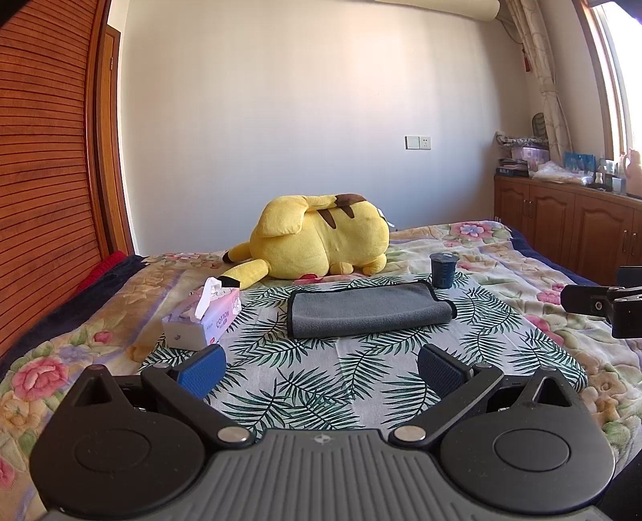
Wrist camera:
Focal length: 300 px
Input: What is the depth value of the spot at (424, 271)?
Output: Its depth is about 0.79 metres.
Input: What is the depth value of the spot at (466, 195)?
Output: Its depth is about 1.81 metres.
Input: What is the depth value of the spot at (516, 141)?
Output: Its depth is about 1.46 metres.
